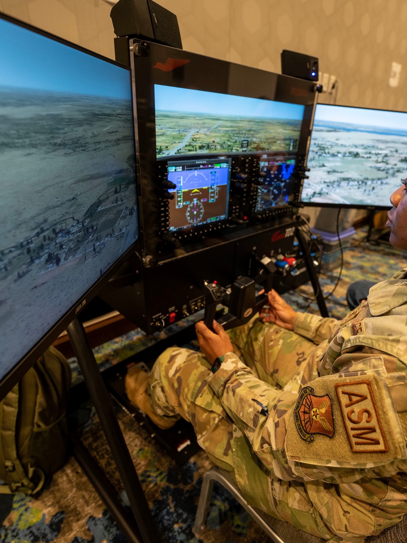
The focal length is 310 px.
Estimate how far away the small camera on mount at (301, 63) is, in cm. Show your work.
Edge pixels: (281, 61), (318, 70)
Actual size ≈ 16.7 cm
Size in pixels = sqrt((318 - 281)^2 + (70 - 61)^2) = 38 px
Distance from the camera = focal length * actual size / size in pixels = 310 * 16.7 / 38 = 136.2 cm
